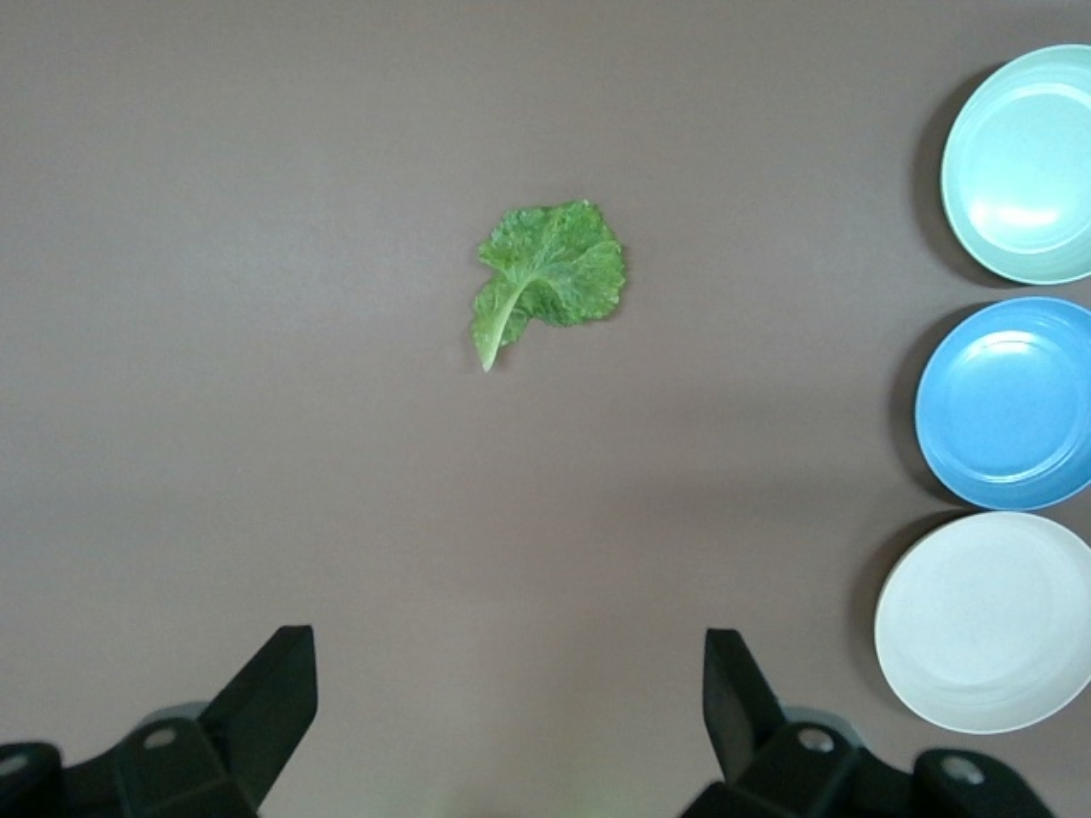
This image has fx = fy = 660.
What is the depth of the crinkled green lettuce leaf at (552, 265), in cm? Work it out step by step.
Physical span ≈ 13.8 cm
Edges: (474, 302), (613, 238)
Apparent span = √((613 - 474)² + (302 - 238)²) = 153 px
Depth = focal length × physical span / apparent span = 660 × 13.8 / 153 = 59.5 cm
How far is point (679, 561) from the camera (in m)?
0.64
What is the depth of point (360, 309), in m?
0.61
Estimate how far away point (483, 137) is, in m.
0.59
